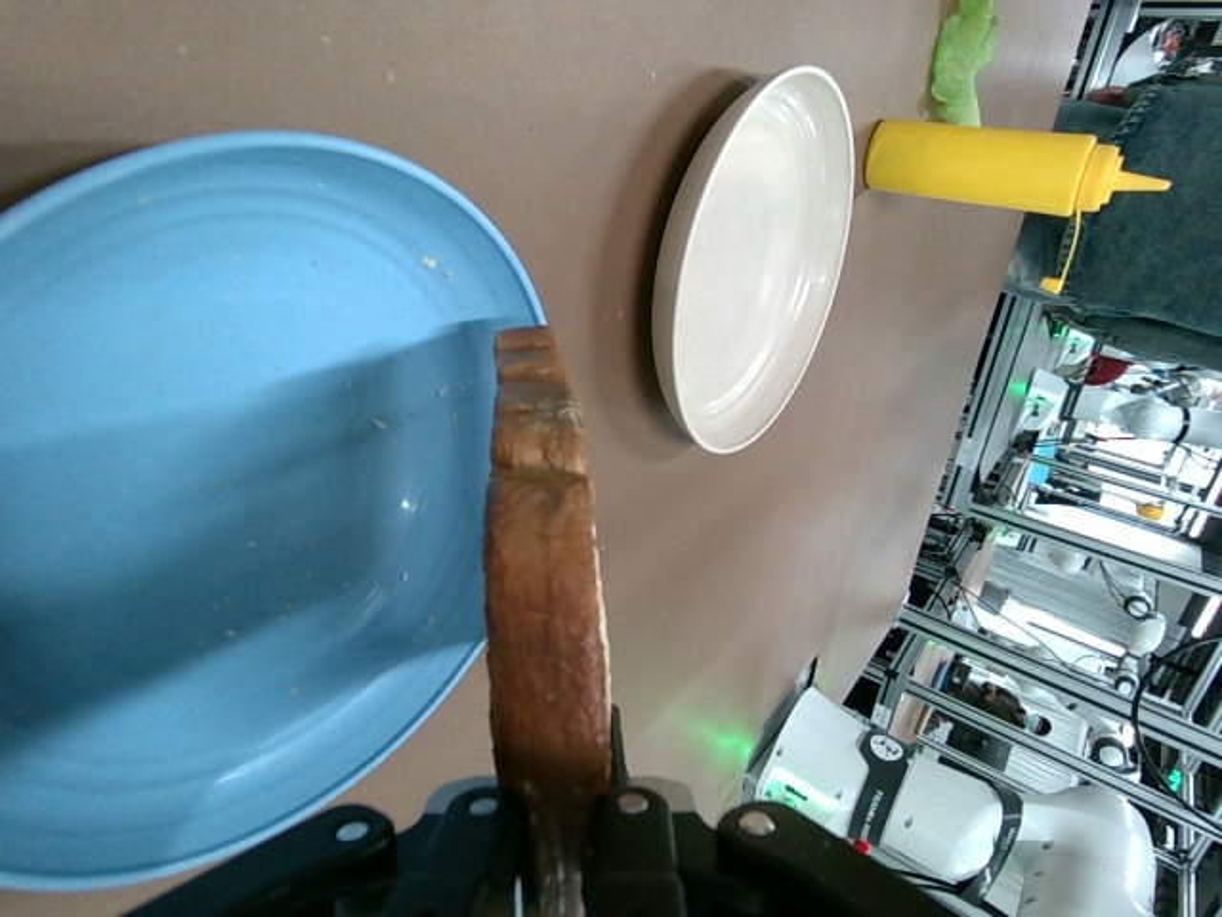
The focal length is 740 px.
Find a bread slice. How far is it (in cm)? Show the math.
Position in the image: (548, 673)
Edge pixels: (487, 625), (604, 619)
Size in pixels = √((604 - 487)² + (625 - 619)²) = 117 px
Physical size ≈ 1.9 cm
Distance = focal length × physical size / size in pixels = 740 × 1.9 / 117 = 12.0 cm
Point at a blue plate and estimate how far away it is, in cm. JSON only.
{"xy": [252, 319], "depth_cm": 18.6}
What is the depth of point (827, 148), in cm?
40.6
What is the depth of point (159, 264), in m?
0.161
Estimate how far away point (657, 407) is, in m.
0.388
